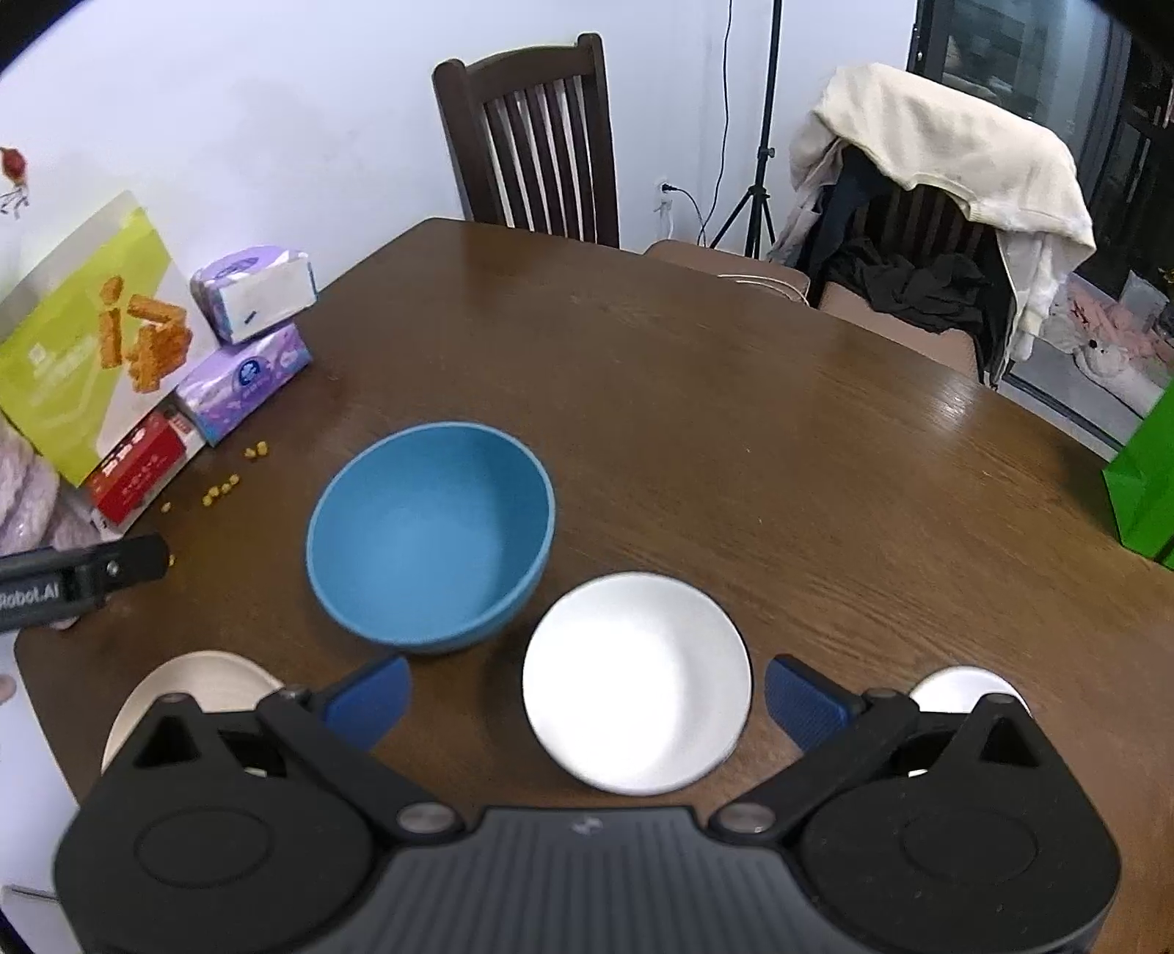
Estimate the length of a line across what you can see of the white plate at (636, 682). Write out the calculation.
Real size ≈ 11.7 cm
Edges: (522, 684), (753, 684)
Size in the image = 753 − 522 = 231 px
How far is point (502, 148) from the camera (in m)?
0.724
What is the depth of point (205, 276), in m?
0.397
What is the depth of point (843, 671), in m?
0.319
